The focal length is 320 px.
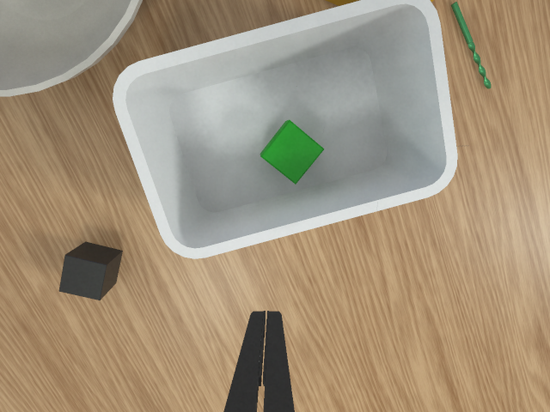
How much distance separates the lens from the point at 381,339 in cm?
25.5

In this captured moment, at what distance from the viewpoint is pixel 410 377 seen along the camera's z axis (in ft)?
0.868

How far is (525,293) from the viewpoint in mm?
253

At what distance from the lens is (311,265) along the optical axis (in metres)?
0.238

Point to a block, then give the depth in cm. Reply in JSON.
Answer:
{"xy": [291, 151], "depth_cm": 18.9}

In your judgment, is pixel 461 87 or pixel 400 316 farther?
pixel 400 316

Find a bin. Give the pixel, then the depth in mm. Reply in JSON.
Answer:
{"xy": [309, 79], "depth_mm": 206}

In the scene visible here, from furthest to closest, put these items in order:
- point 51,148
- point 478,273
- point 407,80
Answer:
point 478,273
point 51,148
point 407,80

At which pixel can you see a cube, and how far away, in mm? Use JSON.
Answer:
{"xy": [90, 270], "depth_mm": 203}

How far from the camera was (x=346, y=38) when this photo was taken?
17.3 centimetres

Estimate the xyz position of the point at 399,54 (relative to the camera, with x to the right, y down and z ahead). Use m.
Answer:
(0.064, -0.079, 0.168)

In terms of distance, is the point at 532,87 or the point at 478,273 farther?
the point at 478,273

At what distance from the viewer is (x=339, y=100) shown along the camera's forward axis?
8.26 inches

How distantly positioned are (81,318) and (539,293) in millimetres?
350

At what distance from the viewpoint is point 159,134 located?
0.173 m

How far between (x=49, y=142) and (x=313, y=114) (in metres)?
0.171

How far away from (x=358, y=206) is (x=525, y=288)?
19.5 cm

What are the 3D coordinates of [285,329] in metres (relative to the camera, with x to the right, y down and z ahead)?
(0.008, 0.095, 0.248)

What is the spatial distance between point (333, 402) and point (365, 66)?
0.845 feet

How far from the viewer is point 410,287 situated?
24.6 centimetres
